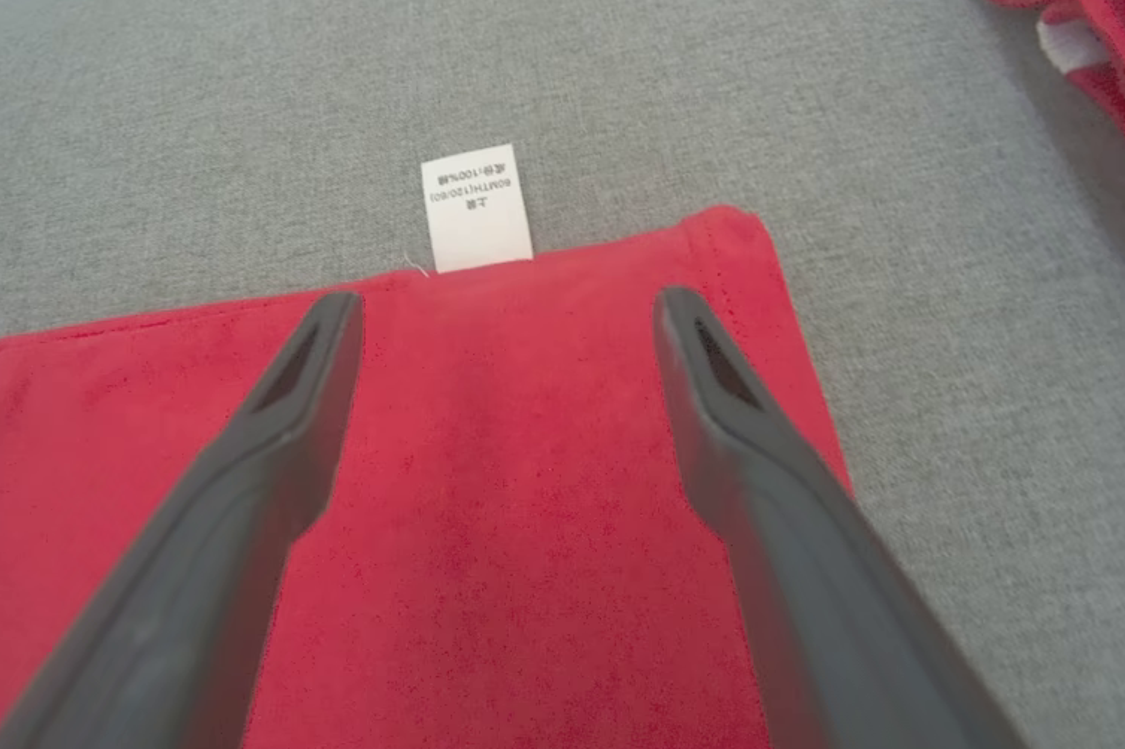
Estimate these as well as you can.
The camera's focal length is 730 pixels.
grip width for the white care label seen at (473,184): 0.027 meters
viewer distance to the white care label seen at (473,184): 0.215 meters
